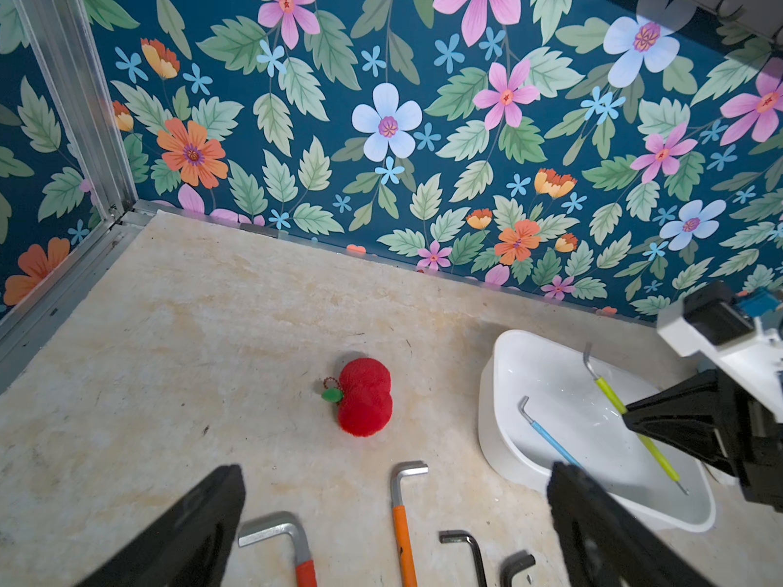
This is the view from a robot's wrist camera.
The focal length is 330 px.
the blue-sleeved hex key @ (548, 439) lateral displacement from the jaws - right 17.0 cm
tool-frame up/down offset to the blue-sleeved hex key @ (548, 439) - down 22.5 cm
